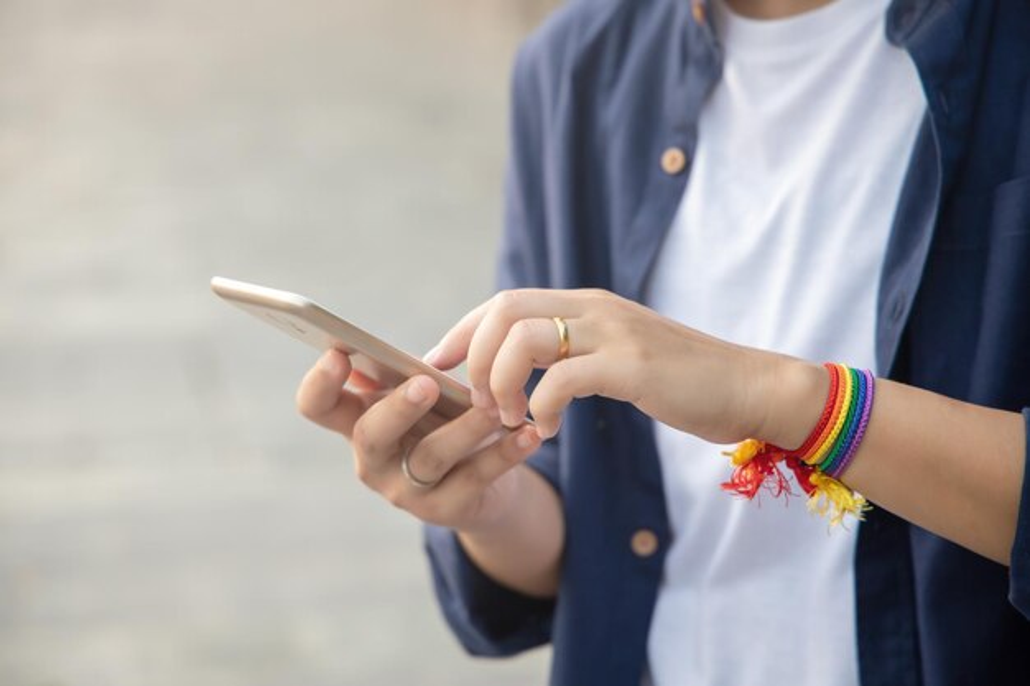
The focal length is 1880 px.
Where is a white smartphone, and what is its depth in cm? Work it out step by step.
Position in the image: (343, 339)
Opposite edges: (214, 277), (471, 405)
Apparent size = √((471 − 214)² + (405 − 277)²) = 287 px
True size ≈ 11.5 cm
Distance from the camera = focal length × true size ÷ apparent size = 1880 × 11.5 ÷ 287 = 75.3 cm
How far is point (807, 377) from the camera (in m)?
0.740
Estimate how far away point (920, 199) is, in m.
0.838
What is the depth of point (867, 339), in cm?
86.0
